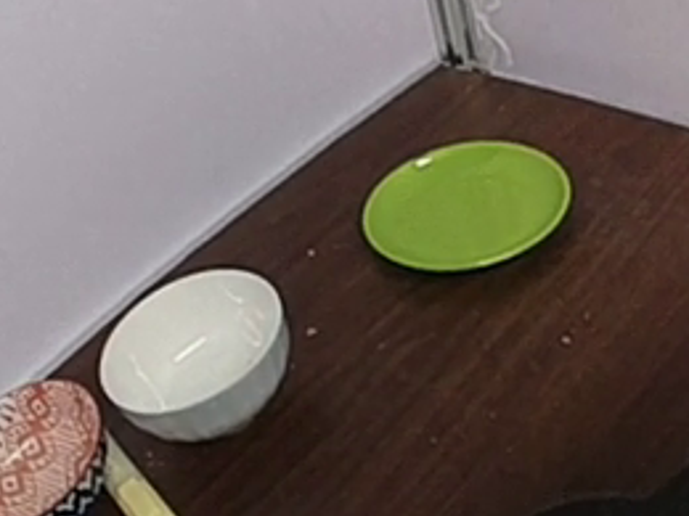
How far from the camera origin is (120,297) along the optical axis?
2.333ft

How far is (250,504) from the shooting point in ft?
1.664

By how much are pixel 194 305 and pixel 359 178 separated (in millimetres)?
222

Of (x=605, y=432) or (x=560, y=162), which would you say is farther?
(x=560, y=162)

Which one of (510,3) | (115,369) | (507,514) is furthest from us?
(510,3)

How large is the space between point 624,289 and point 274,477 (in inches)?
9.95

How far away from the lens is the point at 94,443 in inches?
19.90

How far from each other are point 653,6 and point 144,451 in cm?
54.3

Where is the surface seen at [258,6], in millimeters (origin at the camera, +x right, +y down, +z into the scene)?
(-74, -211, 729)

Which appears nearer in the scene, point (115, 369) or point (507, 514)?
point (507, 514)

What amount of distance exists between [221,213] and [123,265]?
9.9 centimetres

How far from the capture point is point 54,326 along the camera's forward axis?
0.680 metres

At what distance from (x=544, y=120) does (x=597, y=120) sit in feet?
0.150

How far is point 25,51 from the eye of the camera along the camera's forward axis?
0.603 metres

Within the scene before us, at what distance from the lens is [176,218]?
0.732m

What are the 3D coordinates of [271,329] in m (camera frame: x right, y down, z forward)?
(-0.043, 0.042, 0.525)

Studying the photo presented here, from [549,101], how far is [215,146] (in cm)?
28.8

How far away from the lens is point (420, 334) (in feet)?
1.897

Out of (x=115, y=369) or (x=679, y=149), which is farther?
(x=679, y=149)

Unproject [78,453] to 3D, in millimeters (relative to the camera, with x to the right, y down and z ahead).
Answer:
(-166, 116, 527)

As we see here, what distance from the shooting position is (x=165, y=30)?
26.62 inches

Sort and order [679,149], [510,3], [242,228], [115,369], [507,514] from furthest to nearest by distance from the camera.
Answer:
1. [510,3]
2. [242,228]
3. [679,149]
4. [115,369]
5. [507,514]

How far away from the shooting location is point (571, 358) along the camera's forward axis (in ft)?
1.721
